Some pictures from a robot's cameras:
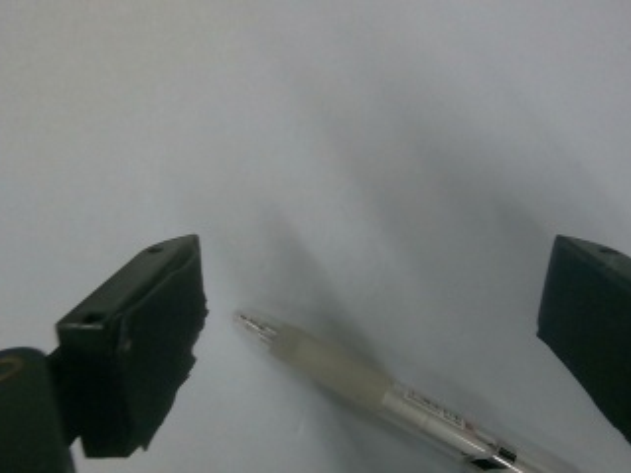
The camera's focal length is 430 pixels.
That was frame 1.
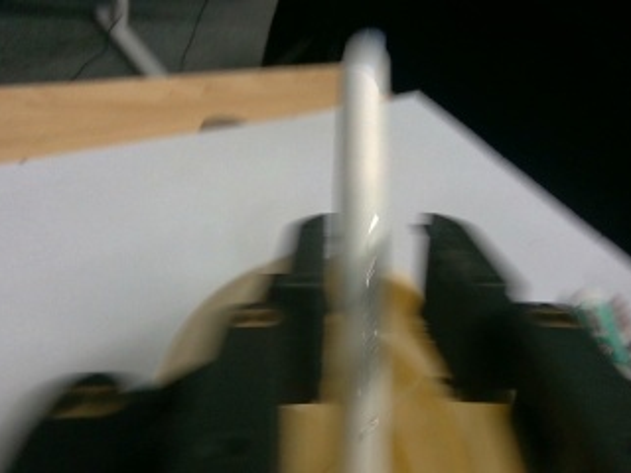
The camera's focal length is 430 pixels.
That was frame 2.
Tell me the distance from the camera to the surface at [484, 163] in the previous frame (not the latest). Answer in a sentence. That's 157 millimeters.
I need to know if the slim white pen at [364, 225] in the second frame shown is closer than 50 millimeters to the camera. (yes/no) No.
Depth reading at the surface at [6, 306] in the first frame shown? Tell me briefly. About 154 millimeters from the camera.
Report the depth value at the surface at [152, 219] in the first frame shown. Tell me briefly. 158 millimeters, roughly.
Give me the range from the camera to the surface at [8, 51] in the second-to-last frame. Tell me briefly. Roughly 174 millimeters.
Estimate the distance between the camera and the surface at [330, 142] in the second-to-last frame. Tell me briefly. 161 millimeters from the camera.
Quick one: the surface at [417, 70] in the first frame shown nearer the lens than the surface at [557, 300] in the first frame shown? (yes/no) No.
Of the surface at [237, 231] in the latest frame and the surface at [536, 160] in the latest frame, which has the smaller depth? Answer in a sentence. It's the surface at [237, 231] in the latest frame.
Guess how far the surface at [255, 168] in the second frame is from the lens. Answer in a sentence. It's 300 millimeters away.
